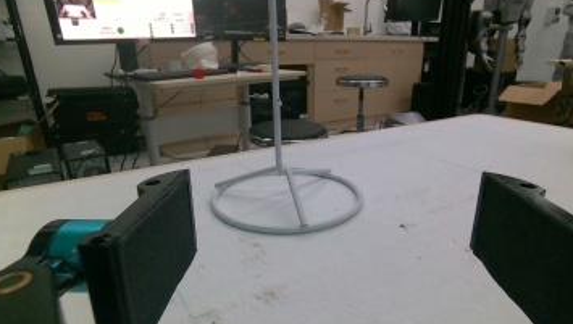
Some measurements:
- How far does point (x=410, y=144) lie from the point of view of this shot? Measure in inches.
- 19.5 inches or so.
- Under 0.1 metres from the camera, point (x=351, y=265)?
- no
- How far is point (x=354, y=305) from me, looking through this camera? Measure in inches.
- 7.5 inches, roughly.
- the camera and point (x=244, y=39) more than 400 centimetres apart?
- no
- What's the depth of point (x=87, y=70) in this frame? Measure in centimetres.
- 268.7 centimetres or so.
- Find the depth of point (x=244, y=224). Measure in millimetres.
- Roughly 275 millimetres from the viewpoint.
